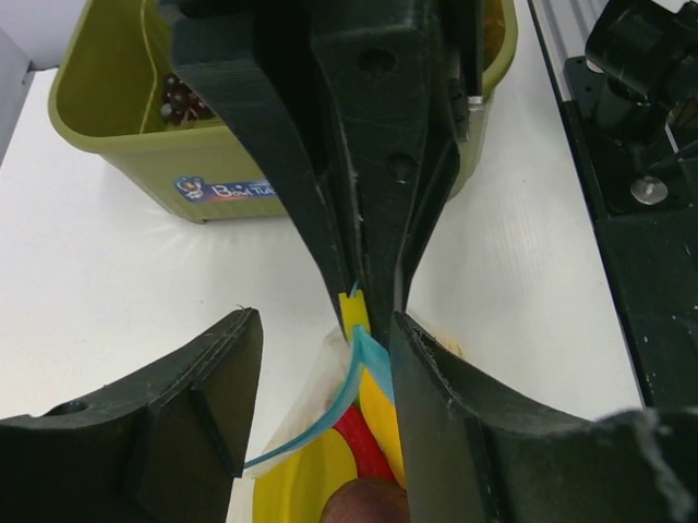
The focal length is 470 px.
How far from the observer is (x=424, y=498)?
0.277 ft

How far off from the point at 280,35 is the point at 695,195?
44.6 centimetres

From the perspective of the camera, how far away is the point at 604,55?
1.219ft

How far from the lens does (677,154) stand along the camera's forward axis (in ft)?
1.35

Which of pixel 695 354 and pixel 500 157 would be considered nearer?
pixel 695 354

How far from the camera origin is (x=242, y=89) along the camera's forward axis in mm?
106

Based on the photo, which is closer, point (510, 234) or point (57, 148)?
point (510, 234)

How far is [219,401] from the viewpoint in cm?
10.4

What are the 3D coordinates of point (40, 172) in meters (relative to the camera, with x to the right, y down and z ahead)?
(-0.389, -0.112, 0.584)

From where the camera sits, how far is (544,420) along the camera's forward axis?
68mm

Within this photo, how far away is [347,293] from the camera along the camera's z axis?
153 millimetres

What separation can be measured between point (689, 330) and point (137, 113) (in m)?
0.55

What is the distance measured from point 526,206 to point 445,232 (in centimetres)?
7.8

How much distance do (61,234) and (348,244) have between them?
1.676ft

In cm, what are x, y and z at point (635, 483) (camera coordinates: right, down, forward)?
(1.9, 1.5, 3.2)

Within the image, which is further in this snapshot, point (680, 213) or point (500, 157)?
point (500, 157)

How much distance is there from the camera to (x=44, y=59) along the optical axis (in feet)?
2.29
